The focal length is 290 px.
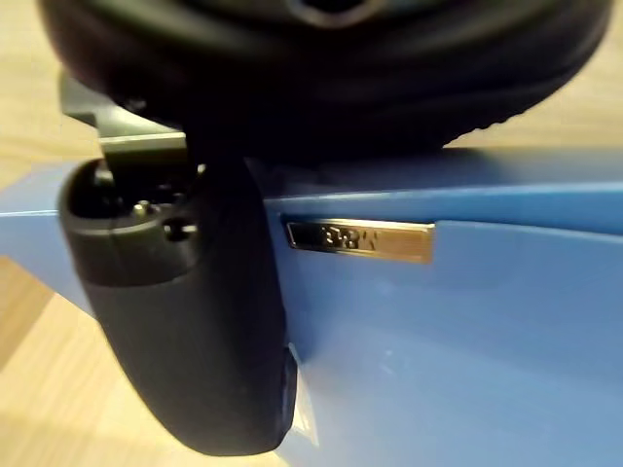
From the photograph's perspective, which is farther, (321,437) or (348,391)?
(321,437)

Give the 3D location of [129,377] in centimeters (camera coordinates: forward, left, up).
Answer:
(6.6, 4.2, -3.2)

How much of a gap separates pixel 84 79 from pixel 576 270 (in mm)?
92

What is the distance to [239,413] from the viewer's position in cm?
6.9

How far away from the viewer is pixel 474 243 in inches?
2.18

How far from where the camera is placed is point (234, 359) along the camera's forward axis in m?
0.06

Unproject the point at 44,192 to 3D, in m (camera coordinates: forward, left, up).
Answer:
(0.101, 0.095, 0.016)

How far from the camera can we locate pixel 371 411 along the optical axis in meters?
0.10

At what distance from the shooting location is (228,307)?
0.189 feet

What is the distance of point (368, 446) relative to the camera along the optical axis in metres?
0.12

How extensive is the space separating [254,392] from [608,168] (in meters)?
0.08

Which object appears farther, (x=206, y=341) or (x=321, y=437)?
(x=321, y=437)

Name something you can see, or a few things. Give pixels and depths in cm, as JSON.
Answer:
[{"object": "small metal label plate", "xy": [360, 240], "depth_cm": 6.3}]

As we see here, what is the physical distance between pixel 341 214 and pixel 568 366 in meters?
0.06

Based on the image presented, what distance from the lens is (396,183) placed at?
0.06 m

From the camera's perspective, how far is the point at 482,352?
65 millimetres

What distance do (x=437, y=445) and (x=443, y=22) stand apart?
0.411ft

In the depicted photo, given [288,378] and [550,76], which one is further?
[288,378]
